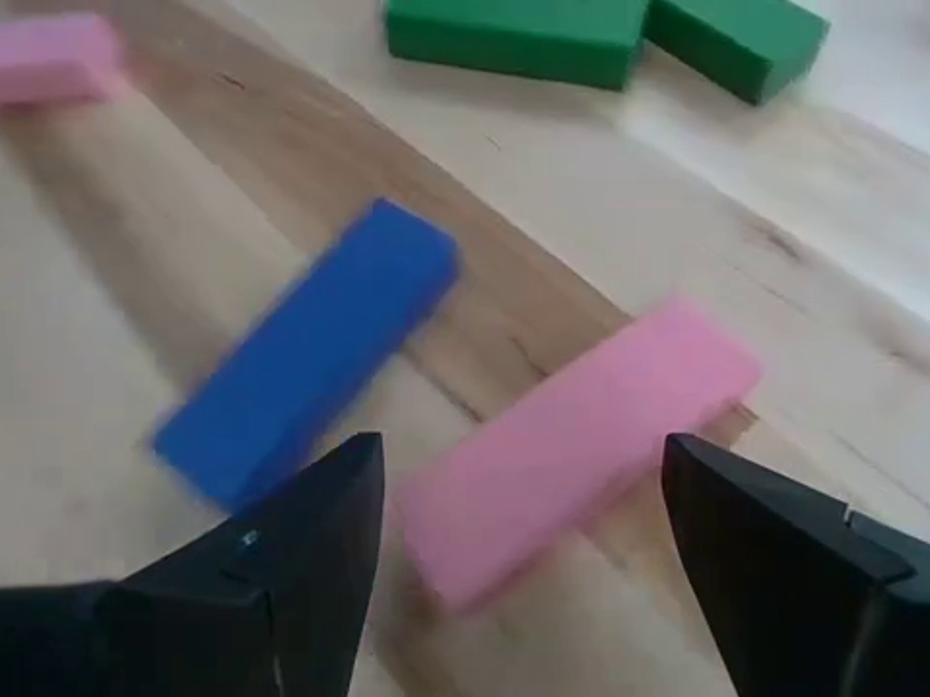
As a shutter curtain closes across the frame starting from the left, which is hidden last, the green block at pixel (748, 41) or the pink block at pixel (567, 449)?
The green block.
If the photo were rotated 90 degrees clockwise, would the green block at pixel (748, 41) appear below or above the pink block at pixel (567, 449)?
Below.
